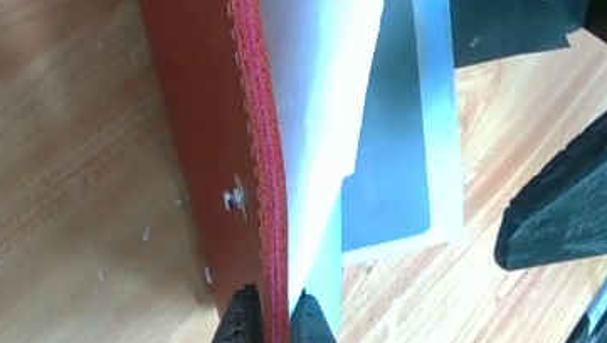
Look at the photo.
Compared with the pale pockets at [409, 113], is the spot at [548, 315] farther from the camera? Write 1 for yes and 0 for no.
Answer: 1
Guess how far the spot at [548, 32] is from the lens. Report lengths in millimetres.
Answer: 204
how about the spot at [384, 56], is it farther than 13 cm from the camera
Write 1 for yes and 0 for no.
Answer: 1
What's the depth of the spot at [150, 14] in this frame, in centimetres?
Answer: 15.6
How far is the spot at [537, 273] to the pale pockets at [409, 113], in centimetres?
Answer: 18.9
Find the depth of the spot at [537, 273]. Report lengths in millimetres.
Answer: 334
